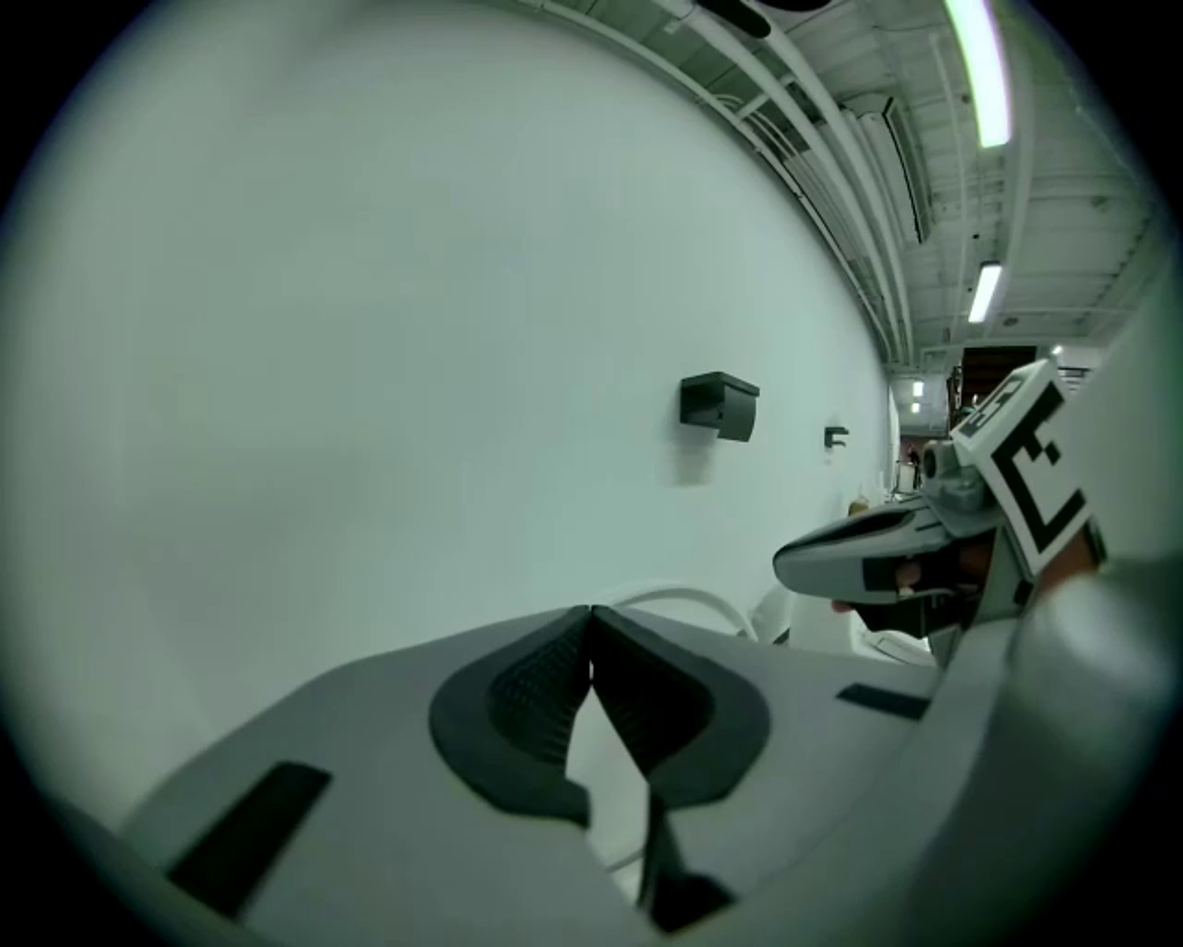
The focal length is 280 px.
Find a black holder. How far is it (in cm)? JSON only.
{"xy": [719, 400], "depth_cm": 51.6}
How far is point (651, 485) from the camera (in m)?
0.56
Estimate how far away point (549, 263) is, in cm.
41.2
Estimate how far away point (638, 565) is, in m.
0.56
